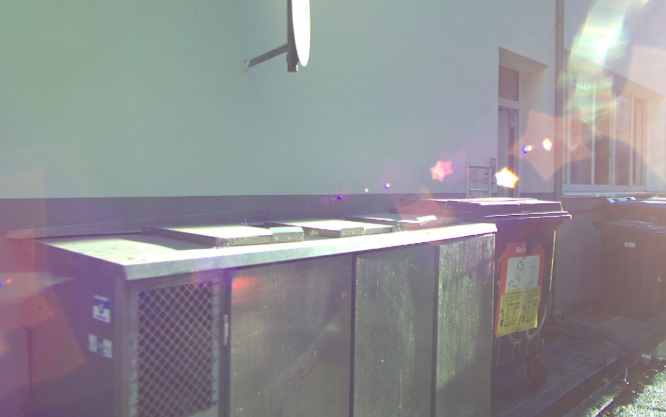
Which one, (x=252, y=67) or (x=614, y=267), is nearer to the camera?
(x=252, y=67)

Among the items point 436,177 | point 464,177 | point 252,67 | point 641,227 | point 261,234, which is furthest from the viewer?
point 641,227

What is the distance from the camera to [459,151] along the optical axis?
15.5 ft

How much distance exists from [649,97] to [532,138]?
16.8ft

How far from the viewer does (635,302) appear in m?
6.39

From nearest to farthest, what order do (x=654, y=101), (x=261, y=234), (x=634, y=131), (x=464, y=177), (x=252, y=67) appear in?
(x=261, y=234), (x=252, y=67), (x=464, y=177), (x=634, y=131), (x=654, y=101)

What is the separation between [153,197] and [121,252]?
13.3 inches

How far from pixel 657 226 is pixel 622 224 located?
34 centimetres

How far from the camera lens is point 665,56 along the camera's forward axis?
950cm

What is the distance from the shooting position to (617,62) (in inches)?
302

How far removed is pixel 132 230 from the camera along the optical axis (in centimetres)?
231

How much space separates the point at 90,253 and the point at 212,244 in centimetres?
64

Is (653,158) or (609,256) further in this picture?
(653,158)

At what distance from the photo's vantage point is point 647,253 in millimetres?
6327

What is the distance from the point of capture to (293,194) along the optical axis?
3259mm

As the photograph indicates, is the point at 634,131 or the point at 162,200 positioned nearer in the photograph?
the point at 162,200

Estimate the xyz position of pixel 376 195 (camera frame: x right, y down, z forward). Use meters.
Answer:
(0.30, -0.09, 3.85)

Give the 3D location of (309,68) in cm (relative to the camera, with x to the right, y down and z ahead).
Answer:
(-15, -84, 334)

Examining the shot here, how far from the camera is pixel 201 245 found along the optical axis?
2678mm

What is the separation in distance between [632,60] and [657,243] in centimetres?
316

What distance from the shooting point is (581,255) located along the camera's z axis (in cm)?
678

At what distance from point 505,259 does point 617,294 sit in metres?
3.79

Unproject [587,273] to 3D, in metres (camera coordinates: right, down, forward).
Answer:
(3.13, 0.78, 6.97)
